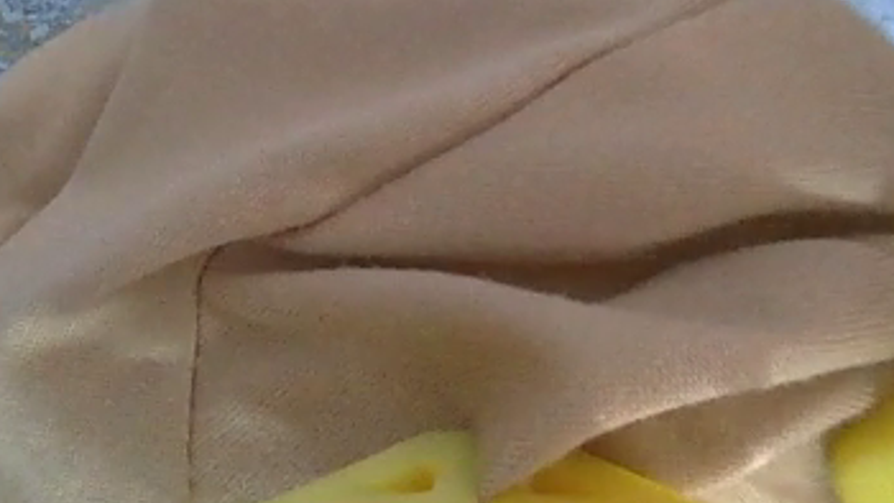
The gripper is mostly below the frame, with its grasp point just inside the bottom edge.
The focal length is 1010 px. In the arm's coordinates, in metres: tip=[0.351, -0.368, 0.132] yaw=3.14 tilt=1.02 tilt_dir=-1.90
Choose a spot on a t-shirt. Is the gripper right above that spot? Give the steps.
T-shirt: at (478, 164)
Going straight down, the gripper lands at: (478, 490)
Gap right in the picture ~ -0.007 m
Gap up in the picture ~ 0.026 m
Picture right, in the arm's axes = (cos(yaw), sin(yaw)) = (cos(3.14), sin(3.14)) = (-1.000, 0.002)
Picture up, in the arm's axes = (-sin(yaw), cos(yaw)) = (-0.002, -1.000)
Move = gap right * picture right + gap up * picture up = -0.007 * (-1.000, 0.002) + 0.026 * (-0.002, -1.000) = (0.007, -0.026) m
Target = tip + move = (0.351, -0.368) + (0.007, -0.026) = (0.358, -0.394) m
Distance to move = sqrt(0.007**2 + (-0.026)**2) = 0.027 m
Lined up (within 0.02 m)? 0.027 >= 0.02, so no
